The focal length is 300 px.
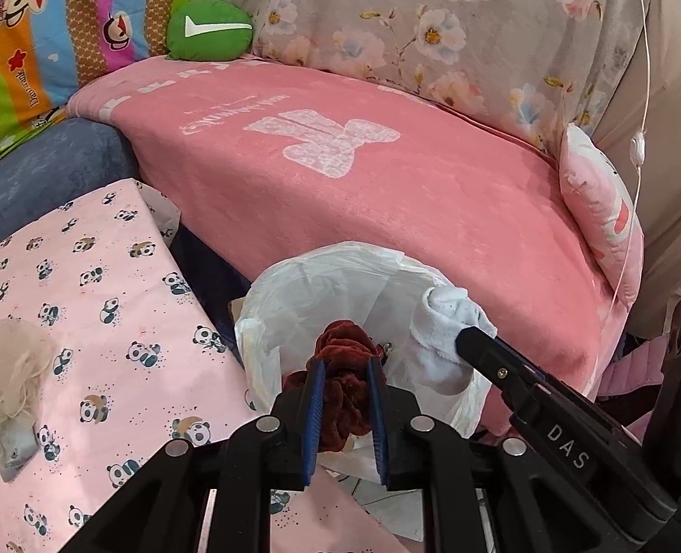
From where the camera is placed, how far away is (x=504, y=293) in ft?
1.147

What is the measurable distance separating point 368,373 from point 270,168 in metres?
0.373

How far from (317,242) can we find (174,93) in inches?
22.75

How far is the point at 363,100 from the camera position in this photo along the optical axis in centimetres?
70.1

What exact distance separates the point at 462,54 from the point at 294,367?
91.6cm

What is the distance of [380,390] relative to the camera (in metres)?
0.094

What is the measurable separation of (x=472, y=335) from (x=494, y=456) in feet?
0.330

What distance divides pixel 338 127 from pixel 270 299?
397 mm

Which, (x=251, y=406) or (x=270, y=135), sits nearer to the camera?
(x=251, y=406)

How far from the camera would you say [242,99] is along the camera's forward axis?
1.906 feet

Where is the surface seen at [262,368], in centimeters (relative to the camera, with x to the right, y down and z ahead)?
(-6.9, 8.0, 25.1)

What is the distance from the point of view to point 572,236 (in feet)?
1.578

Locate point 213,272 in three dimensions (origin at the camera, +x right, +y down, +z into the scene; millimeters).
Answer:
(-283, -11, 634)

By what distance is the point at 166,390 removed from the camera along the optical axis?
22.2 cm

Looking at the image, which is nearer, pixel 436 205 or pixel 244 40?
pixel 436 205

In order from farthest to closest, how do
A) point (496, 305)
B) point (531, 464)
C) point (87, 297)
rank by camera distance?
point (496, 305) → point (87, 297) → point (531, 464)

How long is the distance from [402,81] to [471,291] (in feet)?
2.655

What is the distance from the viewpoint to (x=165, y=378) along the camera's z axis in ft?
0.750

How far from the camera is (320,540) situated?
167 millimetres

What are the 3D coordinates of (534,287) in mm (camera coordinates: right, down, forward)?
(273, 13, 364)

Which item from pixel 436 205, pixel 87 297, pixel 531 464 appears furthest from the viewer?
pixel 436 205

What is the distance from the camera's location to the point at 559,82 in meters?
0.557

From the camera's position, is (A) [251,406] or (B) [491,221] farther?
(B) [491,221]
